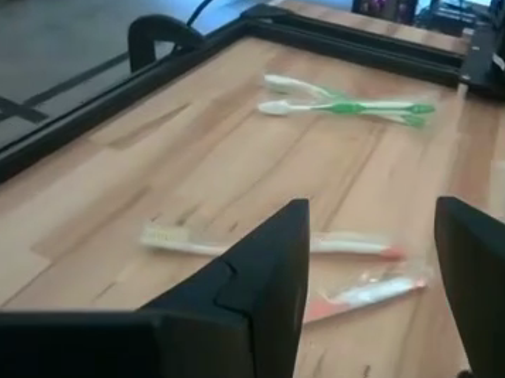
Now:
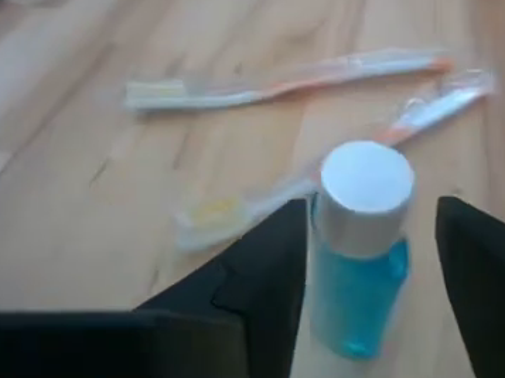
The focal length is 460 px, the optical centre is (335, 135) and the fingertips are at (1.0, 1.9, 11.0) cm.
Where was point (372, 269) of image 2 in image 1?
out of view
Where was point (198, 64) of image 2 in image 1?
[207, 215]
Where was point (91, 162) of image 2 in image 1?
[101, 281]
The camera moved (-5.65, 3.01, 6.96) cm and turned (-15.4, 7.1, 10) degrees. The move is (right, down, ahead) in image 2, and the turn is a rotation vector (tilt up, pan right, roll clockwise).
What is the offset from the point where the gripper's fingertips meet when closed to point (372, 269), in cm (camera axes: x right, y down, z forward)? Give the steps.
In image 1: out of view, so can't triangulate
Depth ≈ 11.5 cm
Right of the camera = (x - centre x) × depth / focal length = (372 - 335) × 11.5 / 460 = 0.9 cm
Down from the camera = (y - centre y) × depth / focal length = (269 - 135) × 11.5 / 460 = 3.4 cm
Offset = (right, down, depth) - fingertips = (0.9, 3.4, 11.5) - (1.0, 1.9, 11.0) = (-0.1, 1.5, 0.5) cm
Would closing now pinch that exact spot? maybe
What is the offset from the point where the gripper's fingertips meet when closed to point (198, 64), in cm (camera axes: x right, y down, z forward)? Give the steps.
In image 1: (207, 215)
Lens distortion: small
With the camera's turn undone = (207, 215) rotated by (15.4, -7.1, -10) degrees = (151, 118)
Shift in y = 118 - 64 = 54 px
Pixels from centre = 118 - 135 = -17 px
Depth = (focal length × move down - pixels from centre × move ahead) / shift = (460 × 3.01 - (-17) × 6.96) / 54 = (1384.6 - (-118.32)) / 54 = 1502.92 / 54 = 27.8 cm
Right of the camera = (x - centre x) × depth / focal length = (198 - 335) × 27.8 / 460 = -8.3 cm
Down from the camera = (y - centre y) × depth / focal length = (64 - 135) × 27.8 / 460 = -4.3 cm
Offset = (right, down, depth) - fingertips = (-8.3, -4.3, 27.8) - (1.0, 1.9, 11.0) = (-9.3, -6.2, 16.8) cm
Would closing now pinch that exact spot? no
